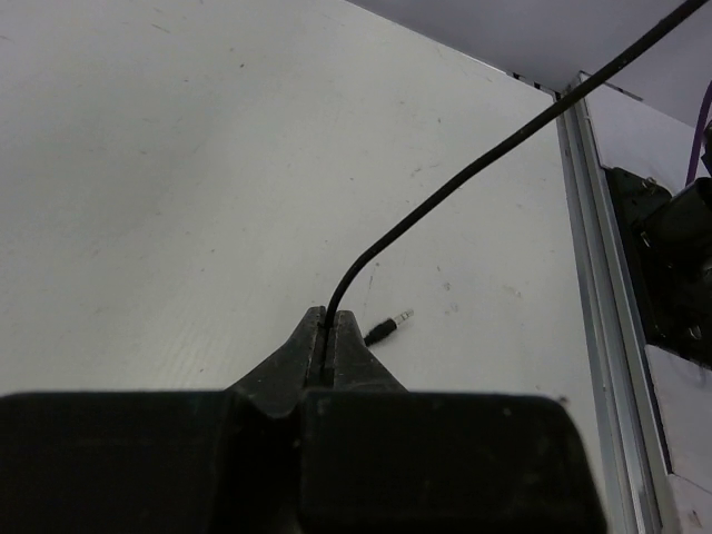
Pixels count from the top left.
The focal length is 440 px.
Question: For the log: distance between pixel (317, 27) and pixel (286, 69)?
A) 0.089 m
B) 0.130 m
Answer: A)

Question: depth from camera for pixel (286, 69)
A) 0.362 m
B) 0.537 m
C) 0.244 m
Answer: A)

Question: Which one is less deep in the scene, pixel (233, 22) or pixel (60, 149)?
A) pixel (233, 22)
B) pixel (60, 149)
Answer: B)

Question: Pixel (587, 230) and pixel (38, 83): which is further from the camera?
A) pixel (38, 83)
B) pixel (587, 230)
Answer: B)

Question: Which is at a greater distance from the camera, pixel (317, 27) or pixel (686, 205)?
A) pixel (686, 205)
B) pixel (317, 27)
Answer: B)

